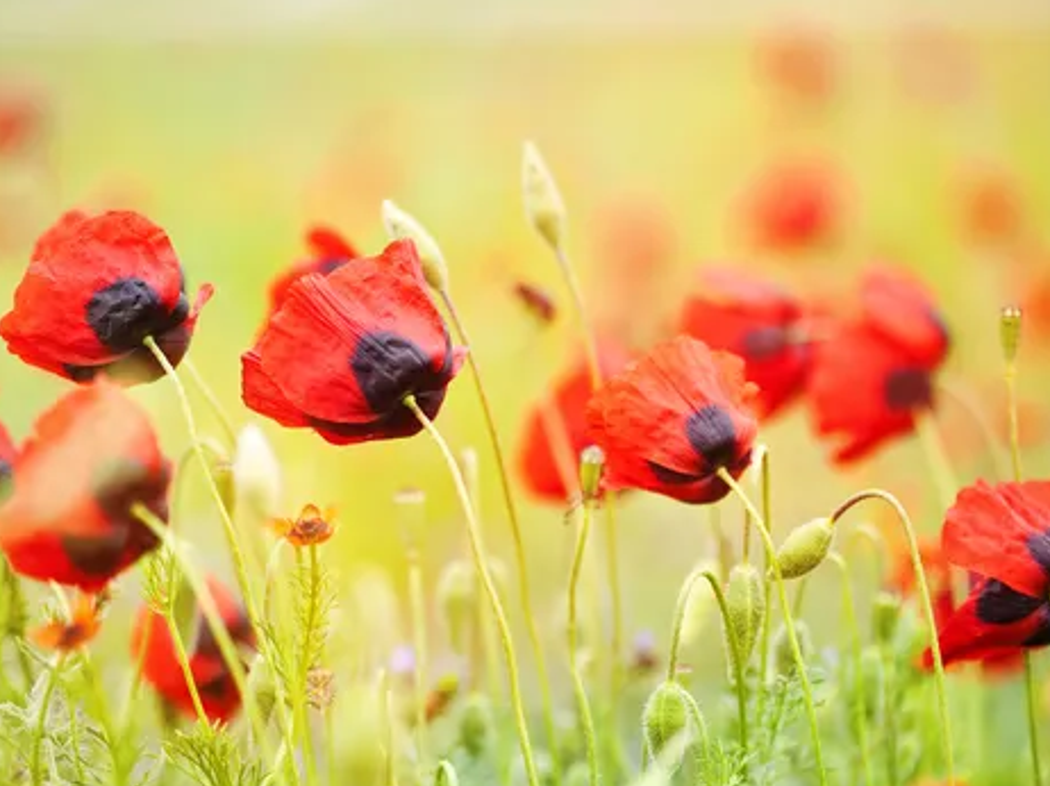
[request] What is the distance between the poppy seed pod located at column 542, row 198 and the hairy flower stem located at column 492, row 600, measured point to point? Use a full sentence.
[reply] The estimated distance from the hairy flower stem located at column 492, row 600 to the poppy seed pod located at column 542, row 198 is 166 millimeters.
[request] does the camera sit more than 1000 millimeters from the hairy flower stem located at column 492, row 600
[reply] No.
[request] What's the depth to the point at column 621, row 412? Use a full sentence.
[reply] Along the camera's viewing axis, the point at column 621, row 412 is 600 millimeters out.
[request] Identify whichever of the poppy flower center located at column 130, row 314 and the poppy seed pod located at column 542, row 198 lies farther from the camera. Use a full sentence.
[reply] For the poppy flower center located at column 130, row 314 versus the poppy seed pod located at column 542, row 198, the deeper object is the poppy seed pod.
[request] depth from camera for the red poppy flower located at column 353, row 350
Use a full sentence.
[reply] Relative to the camera, the red poppy flower located at column 353, row 350 sits at a depth of 586 millimeters.
